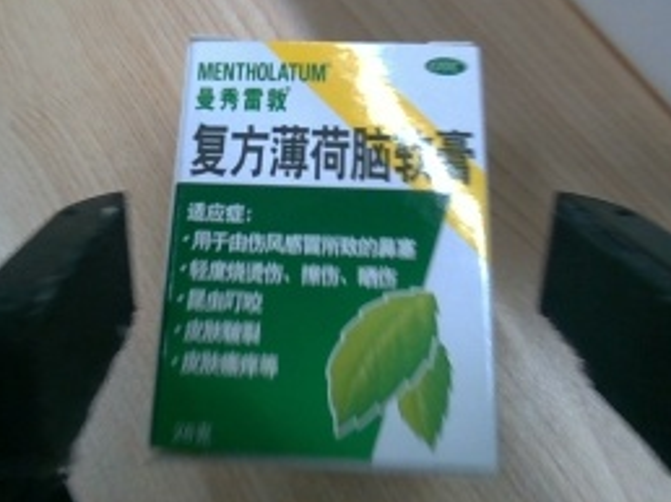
Does the box at (323,352) have a width larger than 11 centimeters?
no
